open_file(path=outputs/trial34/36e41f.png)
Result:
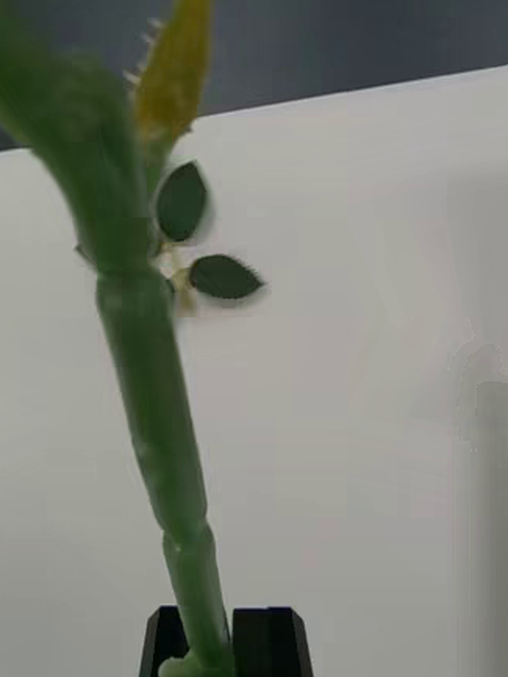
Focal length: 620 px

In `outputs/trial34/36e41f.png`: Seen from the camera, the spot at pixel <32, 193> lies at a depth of 41.6 centimeters.
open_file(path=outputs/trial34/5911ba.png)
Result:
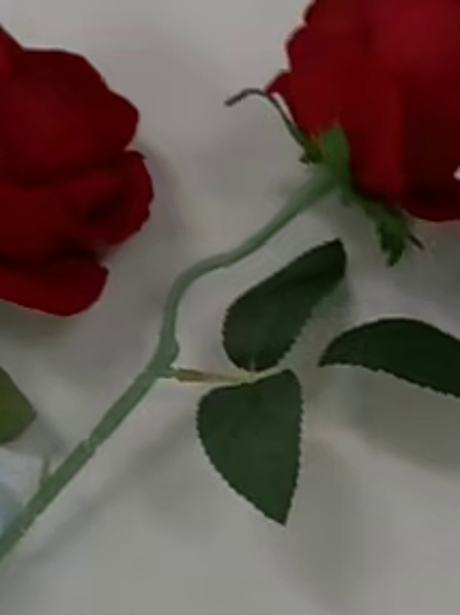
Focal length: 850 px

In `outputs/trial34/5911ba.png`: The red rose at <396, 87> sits 24.2 centimeters from the camera.
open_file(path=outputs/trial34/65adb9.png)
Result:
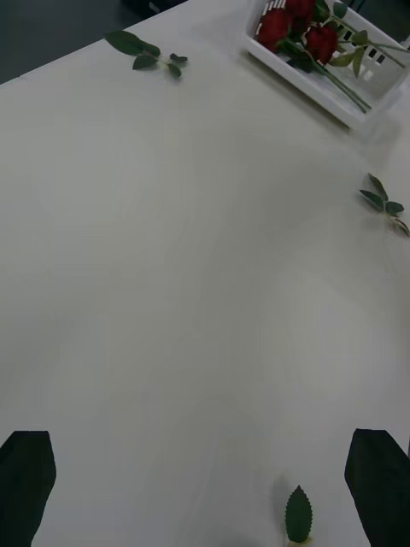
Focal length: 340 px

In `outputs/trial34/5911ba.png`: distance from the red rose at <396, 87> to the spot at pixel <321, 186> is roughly 5.1 centimeters
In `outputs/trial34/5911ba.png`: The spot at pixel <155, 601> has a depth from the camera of 28.3 centimeters.
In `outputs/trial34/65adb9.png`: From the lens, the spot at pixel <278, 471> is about 34.8 centimeters away.
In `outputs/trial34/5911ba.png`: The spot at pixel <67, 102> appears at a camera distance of 27.9 centimeters.
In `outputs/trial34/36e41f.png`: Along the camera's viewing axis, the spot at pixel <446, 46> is 125.2 centimeters out.
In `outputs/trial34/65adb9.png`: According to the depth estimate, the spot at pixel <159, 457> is 31.9 centimeters from the camera.
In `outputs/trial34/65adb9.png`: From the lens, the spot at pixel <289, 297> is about 46.0 centimeters away.
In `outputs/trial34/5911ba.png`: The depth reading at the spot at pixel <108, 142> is 28.4 centimeters.
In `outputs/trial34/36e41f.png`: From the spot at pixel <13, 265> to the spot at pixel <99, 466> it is 15.2 centimeters.
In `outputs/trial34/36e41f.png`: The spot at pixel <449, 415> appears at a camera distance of 32.2 centimeters.
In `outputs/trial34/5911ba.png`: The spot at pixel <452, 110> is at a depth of 24.2 centimeters.
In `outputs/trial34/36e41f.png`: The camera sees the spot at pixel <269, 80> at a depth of 131.2 centimeters.
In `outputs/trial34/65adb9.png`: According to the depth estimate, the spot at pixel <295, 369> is 41.1 centimeters from the camera.
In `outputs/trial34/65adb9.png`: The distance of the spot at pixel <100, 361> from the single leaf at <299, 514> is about 24.4 centimeters.
